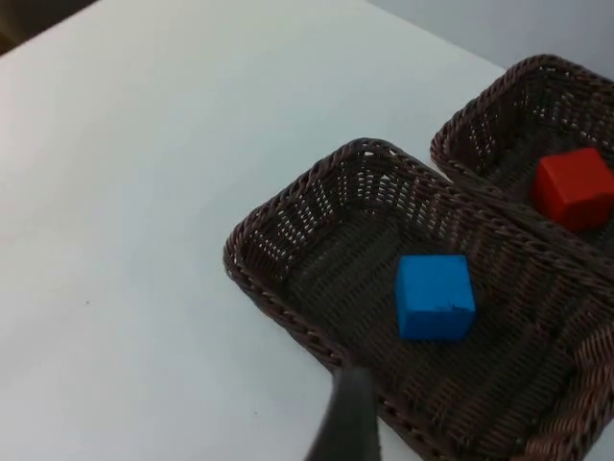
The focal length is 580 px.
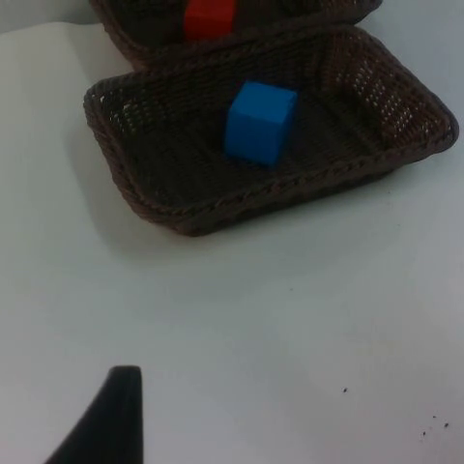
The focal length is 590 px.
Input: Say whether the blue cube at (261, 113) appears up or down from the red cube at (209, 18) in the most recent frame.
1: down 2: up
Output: 1
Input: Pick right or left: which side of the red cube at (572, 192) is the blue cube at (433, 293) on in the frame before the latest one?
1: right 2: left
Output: 2
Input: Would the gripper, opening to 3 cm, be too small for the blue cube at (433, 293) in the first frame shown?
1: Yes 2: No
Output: 1
